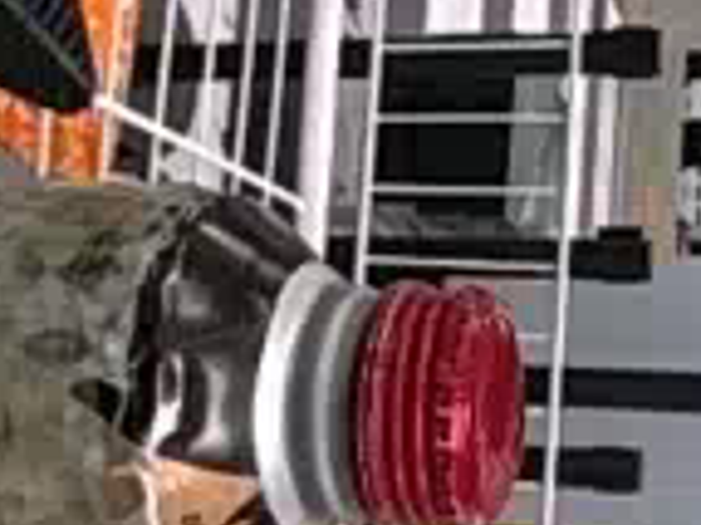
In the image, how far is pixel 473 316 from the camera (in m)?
0.153

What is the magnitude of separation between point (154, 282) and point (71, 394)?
0.018 metres

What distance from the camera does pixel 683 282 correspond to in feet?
6.054

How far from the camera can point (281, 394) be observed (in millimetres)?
147

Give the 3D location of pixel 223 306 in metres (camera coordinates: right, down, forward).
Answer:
(-0.016, 0.006, 0.147)

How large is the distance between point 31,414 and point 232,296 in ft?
0.098

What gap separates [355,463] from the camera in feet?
0.488

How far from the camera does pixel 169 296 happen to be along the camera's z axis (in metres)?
0.144

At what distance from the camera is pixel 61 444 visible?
14.3 centimetres

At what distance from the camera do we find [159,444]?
0.140 meters

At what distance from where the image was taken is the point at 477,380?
150 mm

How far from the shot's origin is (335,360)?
15.1 centimetres

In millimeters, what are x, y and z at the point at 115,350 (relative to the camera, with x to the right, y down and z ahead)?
(-30, 12, 142)

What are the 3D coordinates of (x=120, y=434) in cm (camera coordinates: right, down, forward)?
(-2.9, 2.2, 14.0)
